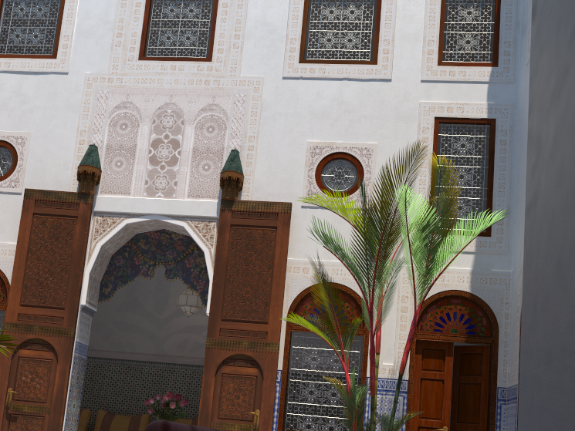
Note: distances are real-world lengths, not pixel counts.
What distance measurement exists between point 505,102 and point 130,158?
307 centimetres

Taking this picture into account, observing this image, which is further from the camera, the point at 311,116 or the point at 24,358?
the point at 311,116

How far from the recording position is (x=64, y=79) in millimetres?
6101

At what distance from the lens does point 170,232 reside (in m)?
5.84

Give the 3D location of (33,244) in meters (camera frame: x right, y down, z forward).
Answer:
(-2.08, 0.23, 5.51)

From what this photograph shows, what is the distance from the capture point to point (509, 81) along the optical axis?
5.73 m

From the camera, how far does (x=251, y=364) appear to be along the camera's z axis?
200 inches

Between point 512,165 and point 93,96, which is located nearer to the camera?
point 512,165

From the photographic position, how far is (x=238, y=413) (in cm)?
497

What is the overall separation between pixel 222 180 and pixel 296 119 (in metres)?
0.81

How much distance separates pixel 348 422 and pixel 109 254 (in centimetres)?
257

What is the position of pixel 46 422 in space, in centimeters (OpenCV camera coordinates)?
(-189, 160, 505)

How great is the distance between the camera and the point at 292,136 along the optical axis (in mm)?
5742

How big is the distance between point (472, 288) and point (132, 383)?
13.5ft

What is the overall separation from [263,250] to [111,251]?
4.50 ft

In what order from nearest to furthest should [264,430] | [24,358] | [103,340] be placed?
[264,430] → [24,358] → [103,340]

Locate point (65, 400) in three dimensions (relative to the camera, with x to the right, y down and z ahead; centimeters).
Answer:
(-175, 144, 512)

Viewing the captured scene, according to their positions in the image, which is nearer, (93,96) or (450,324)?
(450,324)

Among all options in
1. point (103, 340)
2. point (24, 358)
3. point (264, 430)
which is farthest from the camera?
point (103, 340)

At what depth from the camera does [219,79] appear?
5.96 metres

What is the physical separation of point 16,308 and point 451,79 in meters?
3.96

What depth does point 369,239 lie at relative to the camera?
433 cm

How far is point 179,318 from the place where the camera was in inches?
302
